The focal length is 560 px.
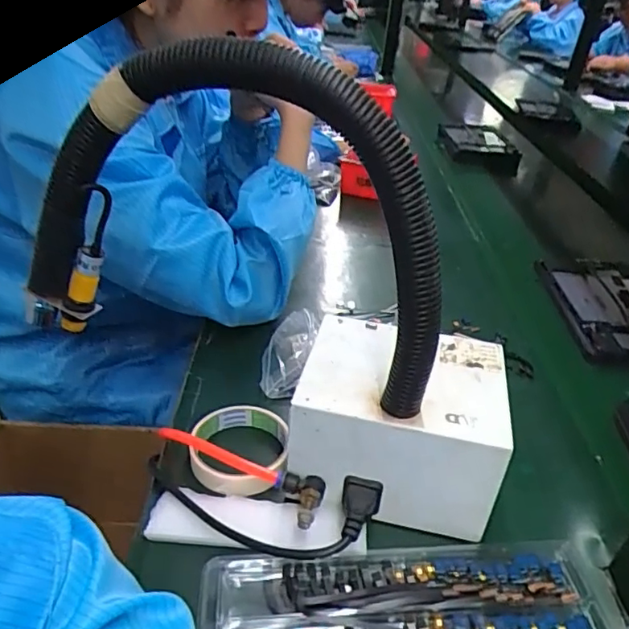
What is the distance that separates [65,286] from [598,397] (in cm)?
53.9

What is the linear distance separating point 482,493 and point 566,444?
0.185 m

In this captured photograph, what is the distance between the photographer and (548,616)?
371 mm

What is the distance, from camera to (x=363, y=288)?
0.753 meters

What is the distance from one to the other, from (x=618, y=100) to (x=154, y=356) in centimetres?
187.8

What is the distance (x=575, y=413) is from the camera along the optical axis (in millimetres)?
580

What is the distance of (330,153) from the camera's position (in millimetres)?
1154

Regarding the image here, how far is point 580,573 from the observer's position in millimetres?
403

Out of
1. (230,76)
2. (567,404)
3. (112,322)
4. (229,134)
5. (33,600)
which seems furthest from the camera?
(229,134)

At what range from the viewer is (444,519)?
0.420 m

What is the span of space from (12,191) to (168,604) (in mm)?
482

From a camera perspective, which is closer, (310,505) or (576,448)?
(310,505)

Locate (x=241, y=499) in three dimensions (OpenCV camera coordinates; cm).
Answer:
(-5.8, 14.6, 44.0)

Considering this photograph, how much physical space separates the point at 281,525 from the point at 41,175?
0.420 meters

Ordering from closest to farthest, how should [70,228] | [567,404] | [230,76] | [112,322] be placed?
[230,76]
[70,228]
[567,404]
[112,322]

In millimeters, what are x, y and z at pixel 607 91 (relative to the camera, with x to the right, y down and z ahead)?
(1073, -817, 2038)

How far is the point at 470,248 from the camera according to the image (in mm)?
837

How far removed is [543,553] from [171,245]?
1.436ft

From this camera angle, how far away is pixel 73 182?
370 mm

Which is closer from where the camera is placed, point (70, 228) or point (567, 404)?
point (70, 228)

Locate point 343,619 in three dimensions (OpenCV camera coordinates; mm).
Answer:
(18, 196, 358)

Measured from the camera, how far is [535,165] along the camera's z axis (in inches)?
81.14

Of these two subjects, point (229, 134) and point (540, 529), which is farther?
point (229, 134)
